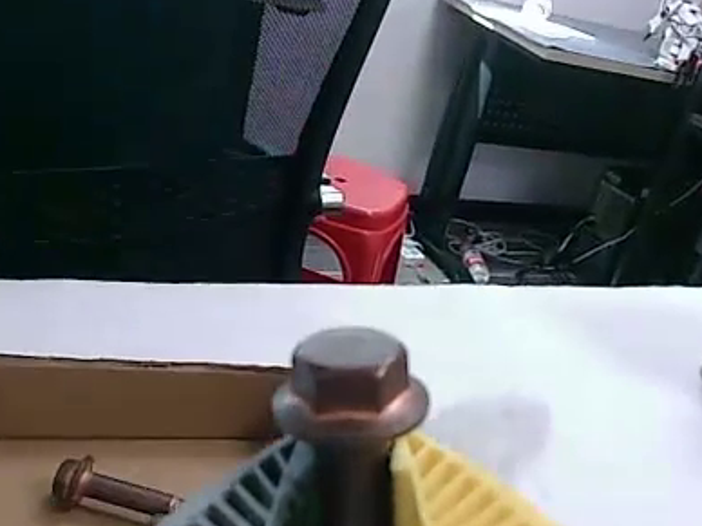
Range to the spot at pixel x=541, y=178 in m?
Answer:
Around 2.50 m.
What's the as-the-crow-flies distance from the spot at pixel x=541, y=219 to the spot at pixel x=541, y=178 in m?
Answer:
Around 0.14 m.
So is the spot at pixel x=541, y=219 further from the camera than 5 m, would you say? (yes/no)
Answer:
No.
